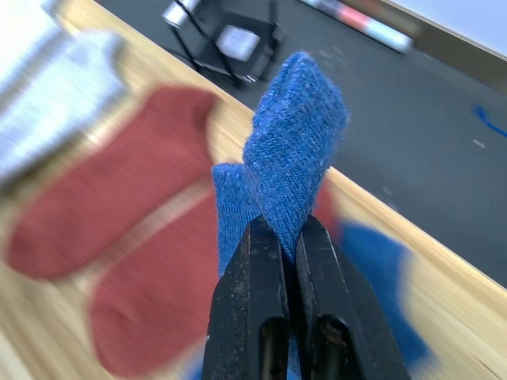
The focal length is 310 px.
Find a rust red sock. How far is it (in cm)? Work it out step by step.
Location: (157, 154)
Endpoints: (26, 274), (215, 100)
Size in pixels = sqrt((215 - 26)^2 + (274 - 100)^2) = 257 px
True size: about 19.1 cm
Depth = focal length * true size / size in pixels = 310 * 19.1 / 257 = 23.0 cm
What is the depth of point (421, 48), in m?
0.957
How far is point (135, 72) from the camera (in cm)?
27.5
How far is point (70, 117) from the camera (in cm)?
26.1
